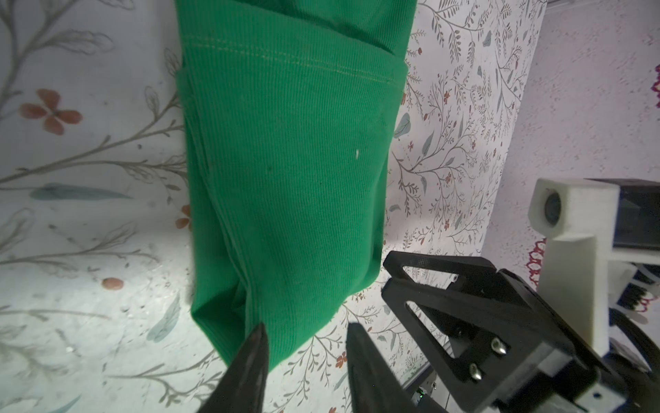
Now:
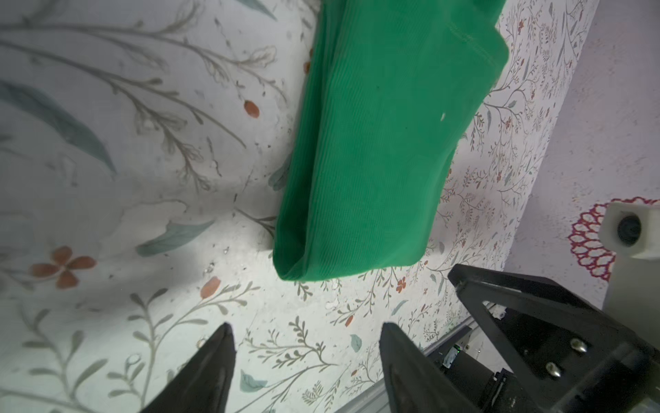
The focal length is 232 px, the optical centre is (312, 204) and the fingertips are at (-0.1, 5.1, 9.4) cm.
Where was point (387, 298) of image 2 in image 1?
[326, 378]
